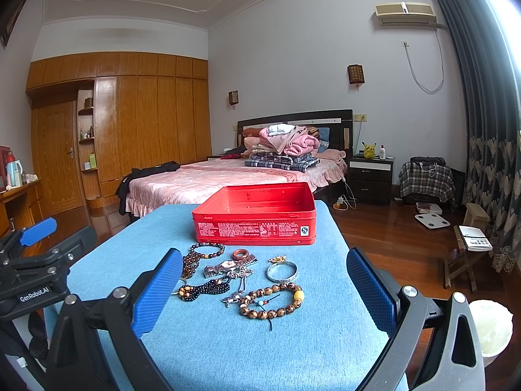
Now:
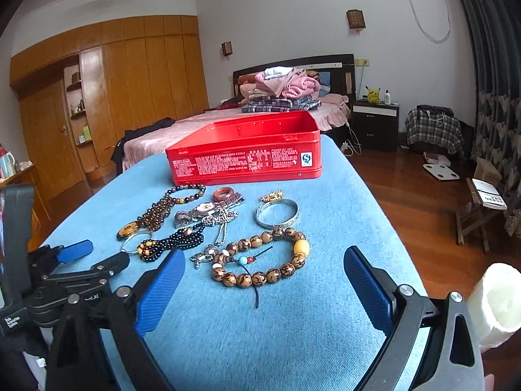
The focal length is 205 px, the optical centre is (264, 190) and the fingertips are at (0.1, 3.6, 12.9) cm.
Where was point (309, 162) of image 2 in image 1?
[307, 232]
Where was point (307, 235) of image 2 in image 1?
[303, 288]
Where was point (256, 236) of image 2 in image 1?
[269, 287]
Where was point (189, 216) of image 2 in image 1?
[216, 270]
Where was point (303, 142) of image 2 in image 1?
[303, 219]
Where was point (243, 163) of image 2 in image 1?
[256, 231]
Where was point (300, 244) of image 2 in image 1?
[298, 293]
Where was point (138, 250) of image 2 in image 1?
[179, 292]
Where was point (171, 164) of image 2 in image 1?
[196, 224]
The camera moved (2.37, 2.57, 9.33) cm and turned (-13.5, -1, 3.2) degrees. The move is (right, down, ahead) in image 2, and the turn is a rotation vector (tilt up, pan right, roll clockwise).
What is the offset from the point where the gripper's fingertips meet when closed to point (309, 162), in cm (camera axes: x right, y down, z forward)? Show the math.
Match in image 1: (307, 232)
Lens distortion: too large to triangulate
Estimated depth ≈ 27.7 cm
Right of the camera ≈ 6.3 cm
Down from the camera ≈ -4.0 cm
Offset = (right, down, depth) − fingertips = (6.3, -4.0, 27.7) − (0.1, 3.6, 12.9) = (6.2, -7.6, 14.8) cm
Between the fingers? no
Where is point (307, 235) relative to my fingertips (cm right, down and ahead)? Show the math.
Match in image 1: (303, 288)
Lens distortion: small
Without the rotation = (303, 288) rotated by (13.5, 1, -3.2) degrees = (307, 232)
Parallax in y = 232 − 235 = -3 px, too small to triangulate
Estimated depth ≈ 18.5 cm
Right of the camera ≈ 4.0 cm
Down from the camera ≈ 4.2 cm
Offset = (right, down, depth) − fingertips = (4.0, 4.2, 18.5) − (0.1, 3.6, 12.9) = (3.9, 0.6, 5.6) cm
Between the fingers? no
